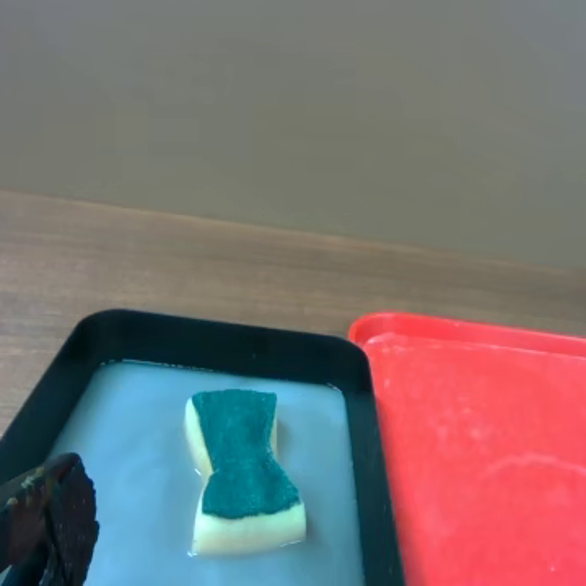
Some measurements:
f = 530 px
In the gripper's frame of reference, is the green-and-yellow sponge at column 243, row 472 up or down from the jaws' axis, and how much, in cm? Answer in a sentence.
The up/down offset of the green-and-yellow sponge at column 243, row 472 from the tool axis, in the tool frame, is 12.5 centimeters down.
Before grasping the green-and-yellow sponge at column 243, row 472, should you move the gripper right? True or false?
False.
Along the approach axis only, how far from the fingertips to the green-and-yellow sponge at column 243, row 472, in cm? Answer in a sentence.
In the pointing direction, the distance still to close between the jaws and the green-and-yellow sponge at column 243, row 472 is 12.7 centimeters.
